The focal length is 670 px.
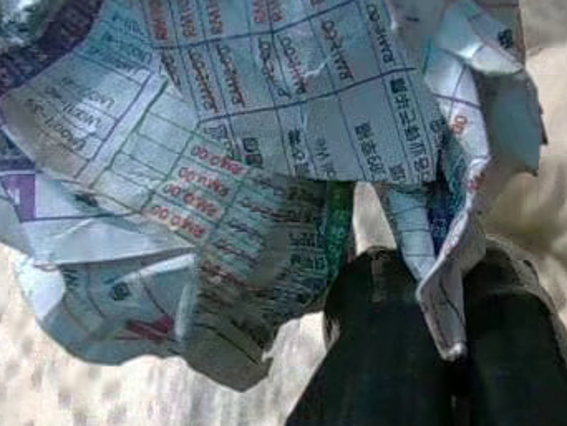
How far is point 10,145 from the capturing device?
0.310ft

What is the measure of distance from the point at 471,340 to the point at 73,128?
59 millimetres

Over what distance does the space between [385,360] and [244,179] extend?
35 mm

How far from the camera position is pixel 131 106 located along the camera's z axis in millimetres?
94

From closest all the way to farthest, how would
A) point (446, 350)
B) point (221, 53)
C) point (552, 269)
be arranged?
1. point (446, 350)
2. point (221, 53)
3. point (552, 269)

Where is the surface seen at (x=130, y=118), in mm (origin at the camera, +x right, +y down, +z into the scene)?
(-20, -12, 94)

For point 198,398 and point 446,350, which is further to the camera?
point 198,398

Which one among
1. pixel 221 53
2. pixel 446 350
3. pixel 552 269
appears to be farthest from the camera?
pixel 552 269

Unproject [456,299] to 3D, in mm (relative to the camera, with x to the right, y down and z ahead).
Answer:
(19, 9, 72)

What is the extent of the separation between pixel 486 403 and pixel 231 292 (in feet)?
0.136

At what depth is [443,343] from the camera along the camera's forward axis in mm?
67

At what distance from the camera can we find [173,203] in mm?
92

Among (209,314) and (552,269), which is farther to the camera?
(552,269)

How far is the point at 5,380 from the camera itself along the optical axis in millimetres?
337

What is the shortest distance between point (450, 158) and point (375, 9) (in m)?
0.019

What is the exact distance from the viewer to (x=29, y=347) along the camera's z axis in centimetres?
35.6

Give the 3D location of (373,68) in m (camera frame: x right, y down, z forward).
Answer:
(0.011, -0.017, 0.079)

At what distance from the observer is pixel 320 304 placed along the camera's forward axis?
0.322 feet

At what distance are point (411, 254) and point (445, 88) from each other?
2.0 cm

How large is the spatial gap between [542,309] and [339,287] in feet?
0.085

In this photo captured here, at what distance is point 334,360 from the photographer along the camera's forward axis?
0.069 metres

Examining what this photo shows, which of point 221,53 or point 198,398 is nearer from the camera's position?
point 221,53

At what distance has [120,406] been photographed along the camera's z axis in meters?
0.308
